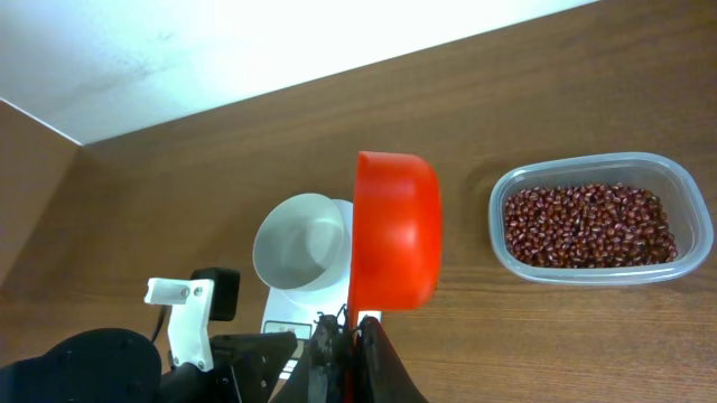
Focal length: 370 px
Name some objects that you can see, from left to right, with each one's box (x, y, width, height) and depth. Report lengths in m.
- white plastic bowl: [253, 194, 98, 97]; 0.462 m
- white kitchen scale: [261, 199, 120, 180]; 0.441 m
- clear plastic container: [488, 152, 226, 133]; 0.292 m

